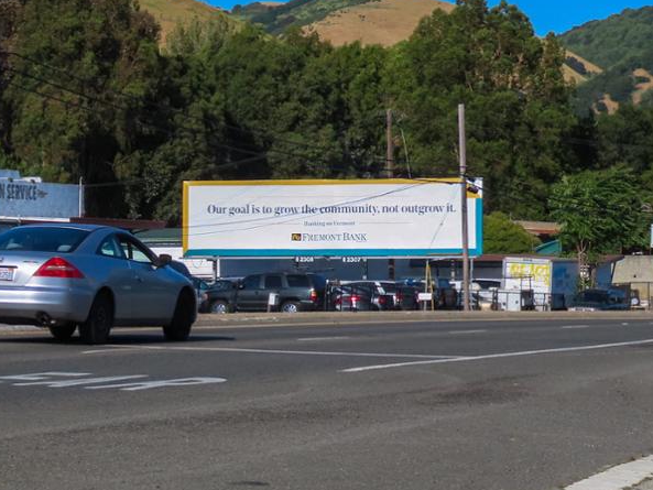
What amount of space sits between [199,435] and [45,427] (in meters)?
1.12

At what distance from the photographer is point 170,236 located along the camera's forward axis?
6711 cm

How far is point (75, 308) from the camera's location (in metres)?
17.9

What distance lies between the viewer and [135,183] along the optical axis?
77173 millimetres

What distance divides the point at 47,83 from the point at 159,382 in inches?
2399

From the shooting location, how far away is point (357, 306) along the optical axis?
51029 millimetres

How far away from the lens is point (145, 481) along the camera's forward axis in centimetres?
814

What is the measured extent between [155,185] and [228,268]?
13.1 metres

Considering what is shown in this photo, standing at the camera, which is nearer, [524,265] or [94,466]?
[94,466]

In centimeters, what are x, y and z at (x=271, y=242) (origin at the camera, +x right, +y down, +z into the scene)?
(-251, -10, 6560)

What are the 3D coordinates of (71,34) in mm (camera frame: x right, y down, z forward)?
(-13279, -10947, 74169)

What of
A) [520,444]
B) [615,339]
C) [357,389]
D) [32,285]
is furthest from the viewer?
[615,339]

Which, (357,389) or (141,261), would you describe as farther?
(141,261)

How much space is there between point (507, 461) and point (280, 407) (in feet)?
10.0

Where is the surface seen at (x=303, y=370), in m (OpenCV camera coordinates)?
(-0.26, 1.40, 16.03)

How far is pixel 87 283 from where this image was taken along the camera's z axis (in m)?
18.1

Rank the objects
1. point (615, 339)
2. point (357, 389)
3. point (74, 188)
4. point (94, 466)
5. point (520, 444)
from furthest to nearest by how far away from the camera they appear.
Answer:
point (74, 188) → point (615, 339) → point (357, 389) → point (520, 444) → point (94, 466)

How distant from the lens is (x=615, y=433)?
11.4m

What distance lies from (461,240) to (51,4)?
2701 cm

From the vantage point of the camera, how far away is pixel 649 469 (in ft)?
30.9

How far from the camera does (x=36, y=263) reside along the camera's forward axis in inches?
696

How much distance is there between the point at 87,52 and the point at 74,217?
19936 millimetres

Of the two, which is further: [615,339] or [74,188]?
[74,188]
